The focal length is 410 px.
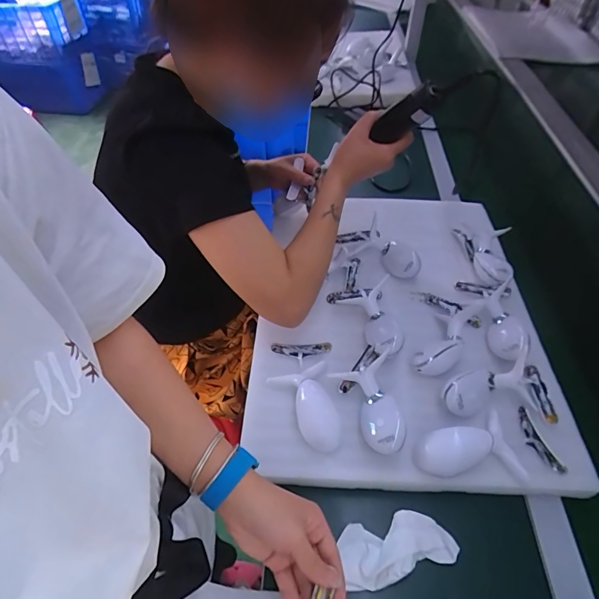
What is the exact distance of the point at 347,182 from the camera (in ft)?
1.898

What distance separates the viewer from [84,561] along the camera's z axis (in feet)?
0.713

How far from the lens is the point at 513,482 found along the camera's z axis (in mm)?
455

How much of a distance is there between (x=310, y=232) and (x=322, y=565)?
1.220 ft

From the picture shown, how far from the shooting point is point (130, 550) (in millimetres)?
225

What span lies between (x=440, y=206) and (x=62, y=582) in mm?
803

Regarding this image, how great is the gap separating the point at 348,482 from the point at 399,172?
0.781 m

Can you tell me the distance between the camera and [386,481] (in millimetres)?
460

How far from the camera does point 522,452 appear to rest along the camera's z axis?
1.560ft

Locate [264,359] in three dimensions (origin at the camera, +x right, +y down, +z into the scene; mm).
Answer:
(-49, 85, 579)

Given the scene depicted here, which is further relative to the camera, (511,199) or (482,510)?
(511,199)

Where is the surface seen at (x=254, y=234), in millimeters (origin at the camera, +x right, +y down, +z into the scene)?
(-58, -84, 529)

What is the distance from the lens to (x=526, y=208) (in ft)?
4.316

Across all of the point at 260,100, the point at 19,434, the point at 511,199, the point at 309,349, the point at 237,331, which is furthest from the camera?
the point at 511,199

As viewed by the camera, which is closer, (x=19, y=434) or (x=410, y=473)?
(x=19, y=434)

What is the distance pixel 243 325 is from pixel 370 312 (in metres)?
0.279

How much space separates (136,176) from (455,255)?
0.525 m

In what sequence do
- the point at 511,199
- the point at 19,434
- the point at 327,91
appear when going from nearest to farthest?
the point at 19,434, the point at 327,91, the point at 511,199

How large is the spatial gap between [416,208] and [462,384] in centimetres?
42.4

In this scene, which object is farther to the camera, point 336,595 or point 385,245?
point 385,245

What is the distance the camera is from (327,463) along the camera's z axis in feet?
1.540

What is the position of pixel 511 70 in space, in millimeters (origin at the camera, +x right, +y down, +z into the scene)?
(794, -859, 1530)

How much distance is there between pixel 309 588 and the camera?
14.43 inches
